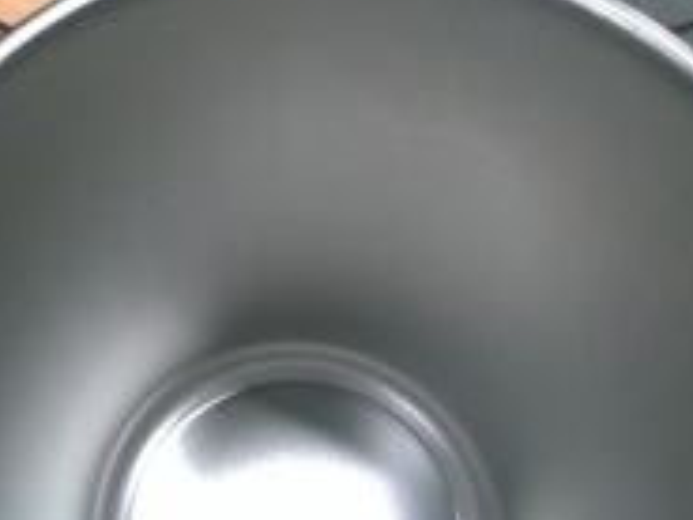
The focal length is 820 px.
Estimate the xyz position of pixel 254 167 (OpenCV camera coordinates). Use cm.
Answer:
(-1.1, -1.1, 9.4)

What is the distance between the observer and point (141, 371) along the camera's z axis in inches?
4.03

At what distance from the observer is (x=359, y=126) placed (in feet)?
0.305

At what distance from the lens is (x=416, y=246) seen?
0.101m

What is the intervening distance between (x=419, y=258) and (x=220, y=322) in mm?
28

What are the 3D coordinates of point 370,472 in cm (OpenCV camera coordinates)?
(0.3, 2.9, 11.1)

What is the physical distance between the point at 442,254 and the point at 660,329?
0.025 meters

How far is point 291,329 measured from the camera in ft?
0.369

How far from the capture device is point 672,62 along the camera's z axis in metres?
0.079

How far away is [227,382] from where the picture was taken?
0.375ft

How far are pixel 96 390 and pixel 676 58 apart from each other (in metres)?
0.071

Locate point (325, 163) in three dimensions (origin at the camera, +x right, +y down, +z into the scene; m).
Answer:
(-0.003, -0.011, 0.096)

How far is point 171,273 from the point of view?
0.098 metres

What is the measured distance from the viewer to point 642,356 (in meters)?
0.090

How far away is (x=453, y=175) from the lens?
0.095 metres

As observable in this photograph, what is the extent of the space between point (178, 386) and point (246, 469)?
0.014m

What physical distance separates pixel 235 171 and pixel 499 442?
4.7 centimetres

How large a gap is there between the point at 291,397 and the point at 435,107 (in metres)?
0.047
